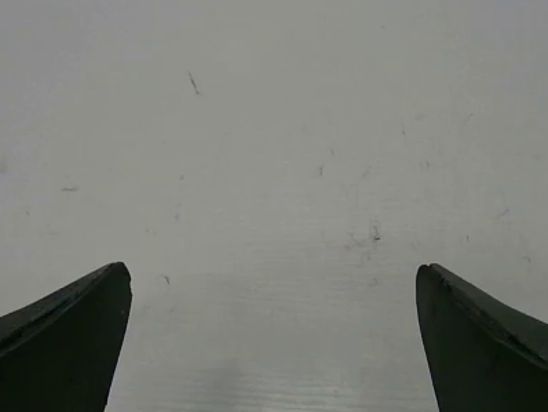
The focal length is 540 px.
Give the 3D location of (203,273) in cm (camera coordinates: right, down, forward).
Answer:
(-3.1, 3.0, 24.1)

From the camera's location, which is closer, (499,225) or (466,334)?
(466,334)

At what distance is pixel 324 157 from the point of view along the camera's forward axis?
0.877 ft

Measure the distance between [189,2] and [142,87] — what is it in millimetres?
72

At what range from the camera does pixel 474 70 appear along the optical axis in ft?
0.95

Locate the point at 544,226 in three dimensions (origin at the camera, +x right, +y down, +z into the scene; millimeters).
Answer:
(122, 9, 239)

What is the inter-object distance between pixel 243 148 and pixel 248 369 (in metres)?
0.11

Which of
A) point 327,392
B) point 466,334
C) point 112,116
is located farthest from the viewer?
point 112,116

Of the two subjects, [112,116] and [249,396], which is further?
[112,116]

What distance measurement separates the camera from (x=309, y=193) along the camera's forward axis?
258 millimetres

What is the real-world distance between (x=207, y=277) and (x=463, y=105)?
6.18 inches

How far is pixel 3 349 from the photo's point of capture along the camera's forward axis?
3.51 inches

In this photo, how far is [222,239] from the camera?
0.25 m

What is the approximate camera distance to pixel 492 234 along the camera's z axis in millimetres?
239

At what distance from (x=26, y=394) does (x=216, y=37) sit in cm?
25.7

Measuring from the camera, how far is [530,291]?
0.22 metres

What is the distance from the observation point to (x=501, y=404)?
9.0 cm

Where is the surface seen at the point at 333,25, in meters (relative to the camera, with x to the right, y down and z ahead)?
(0.035, -0.105, 0.314)

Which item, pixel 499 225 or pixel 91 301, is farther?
pixel 499 225

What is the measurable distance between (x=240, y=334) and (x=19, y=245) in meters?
0.11

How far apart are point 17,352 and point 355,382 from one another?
5.83 inches

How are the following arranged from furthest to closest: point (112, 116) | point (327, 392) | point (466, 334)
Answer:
point (112, 116)
point (327, 392)
point (466, 334)

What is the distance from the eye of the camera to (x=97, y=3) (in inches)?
13.38
